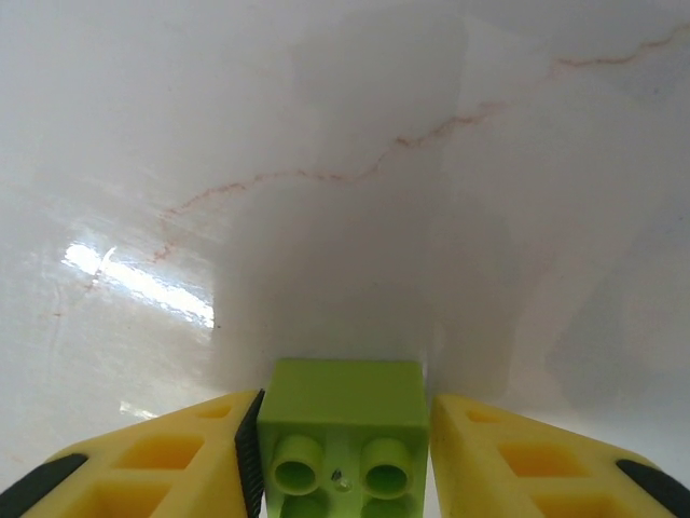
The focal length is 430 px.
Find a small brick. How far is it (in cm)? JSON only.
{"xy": [343, 414], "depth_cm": 8.1}
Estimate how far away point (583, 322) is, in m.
0.086
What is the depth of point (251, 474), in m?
0.080
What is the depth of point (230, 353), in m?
0.095
